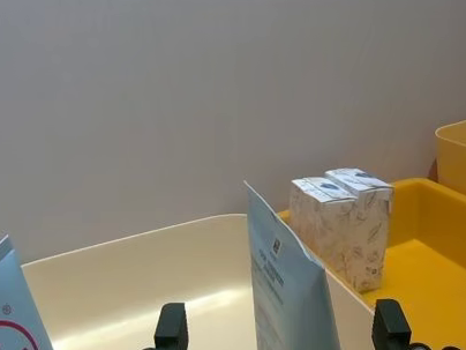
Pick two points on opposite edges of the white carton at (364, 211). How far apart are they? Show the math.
Real size ≈ 10.7 cm
Edge pixels: (356, 168), (379, 285)
Apparent size = √((379 − 356)² + (285 − 168)²) = 119 px
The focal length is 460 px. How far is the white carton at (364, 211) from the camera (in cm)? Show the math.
Depth = focal length × real size / apparent size = 460 × 10.7 / 119 = 41.4 cm
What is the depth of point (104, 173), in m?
0.372
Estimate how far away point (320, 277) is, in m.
0.151
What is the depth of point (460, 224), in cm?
42.3
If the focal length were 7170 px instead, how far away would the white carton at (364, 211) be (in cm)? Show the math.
Depth = focal length × real size / apparent size = 7170 × 10.7 / 119 = 644.7 cm
